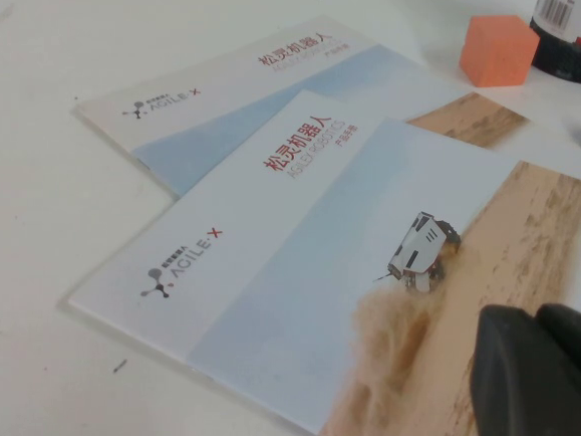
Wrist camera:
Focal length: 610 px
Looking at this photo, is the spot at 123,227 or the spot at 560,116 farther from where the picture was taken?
spot at 560,116
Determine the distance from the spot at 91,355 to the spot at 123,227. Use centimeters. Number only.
7.3
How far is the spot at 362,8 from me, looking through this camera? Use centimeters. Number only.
51.1
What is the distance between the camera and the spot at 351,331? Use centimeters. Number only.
25.7
